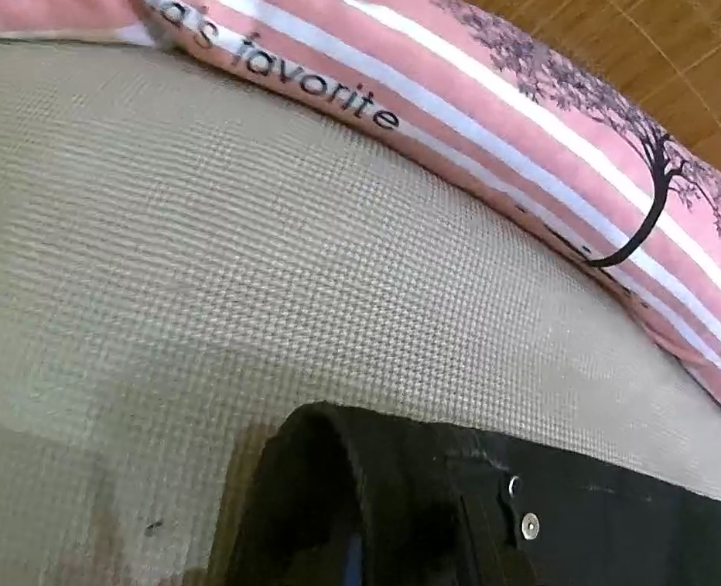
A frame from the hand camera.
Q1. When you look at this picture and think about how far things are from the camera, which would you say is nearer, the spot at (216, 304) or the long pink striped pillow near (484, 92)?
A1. The spot at (216, 304)

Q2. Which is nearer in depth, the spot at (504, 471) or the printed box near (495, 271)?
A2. Not in view

